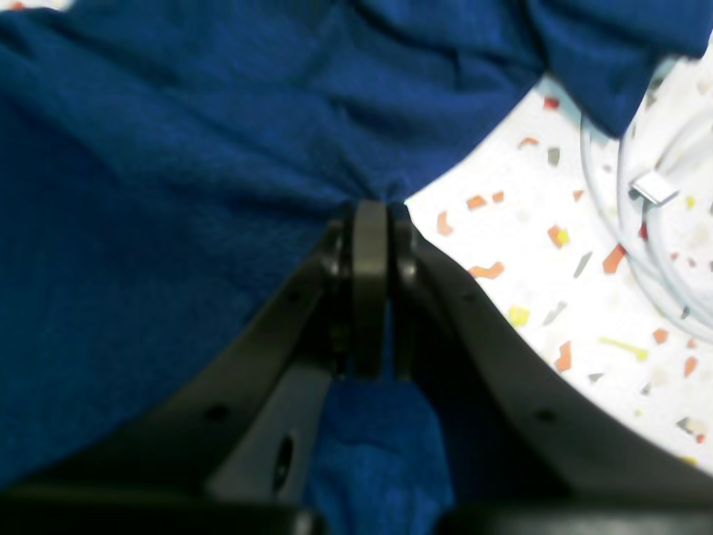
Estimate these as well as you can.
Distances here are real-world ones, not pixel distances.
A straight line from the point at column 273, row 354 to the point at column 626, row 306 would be 20.9 cm long.
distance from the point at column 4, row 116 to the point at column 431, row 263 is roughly 20.2 cm
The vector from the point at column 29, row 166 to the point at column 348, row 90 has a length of 14.6 cm.
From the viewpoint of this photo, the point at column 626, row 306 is 20.7 cm away.
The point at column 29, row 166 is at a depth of 18.5 cm.
